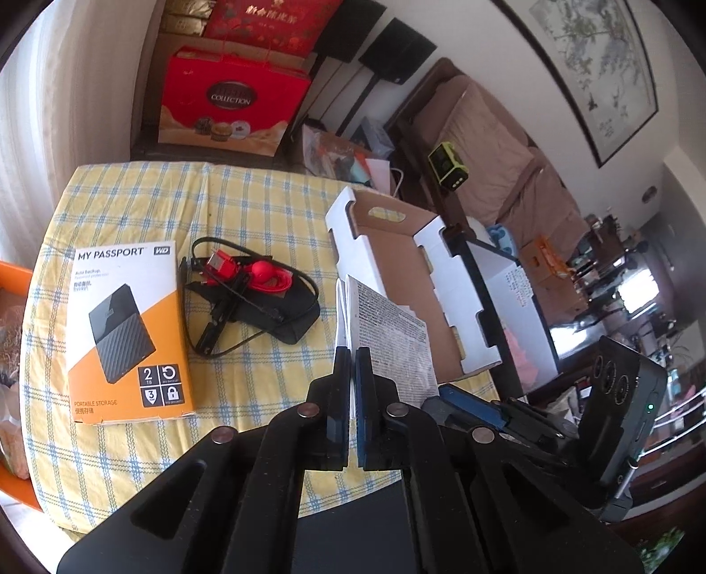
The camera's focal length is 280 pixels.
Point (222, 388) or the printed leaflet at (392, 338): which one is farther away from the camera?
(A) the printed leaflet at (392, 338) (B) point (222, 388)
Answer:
(B) point (222, 388)
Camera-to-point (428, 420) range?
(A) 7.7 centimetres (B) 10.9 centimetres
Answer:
(A) 7.7 centimetres
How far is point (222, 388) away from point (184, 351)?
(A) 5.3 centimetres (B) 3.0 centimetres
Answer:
(A) 5.3 centimetres
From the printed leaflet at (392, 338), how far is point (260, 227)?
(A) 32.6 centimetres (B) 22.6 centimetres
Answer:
(B) 22.6 centimetres
